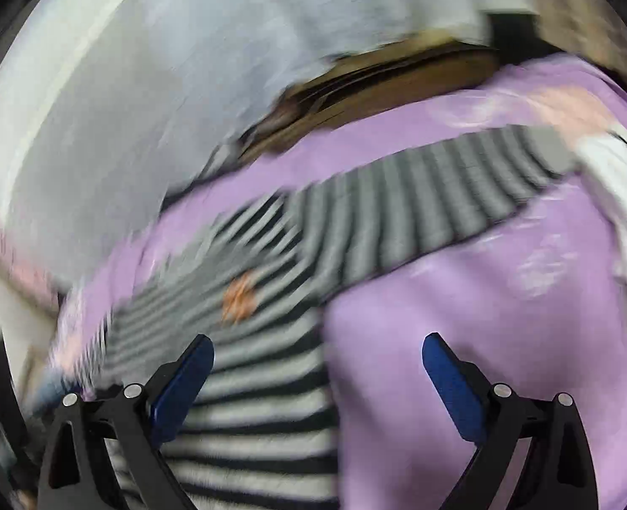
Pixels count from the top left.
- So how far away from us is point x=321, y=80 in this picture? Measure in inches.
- 18.2 inches.
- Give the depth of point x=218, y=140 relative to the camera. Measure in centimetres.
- 56.1 centimetres.
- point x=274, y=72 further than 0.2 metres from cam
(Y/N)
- Y.
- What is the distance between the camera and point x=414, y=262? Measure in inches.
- 6.7 inches.
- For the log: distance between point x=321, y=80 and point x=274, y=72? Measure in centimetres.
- 10.1 centimetres.
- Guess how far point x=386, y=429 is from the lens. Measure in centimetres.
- 11.3 centimetres.
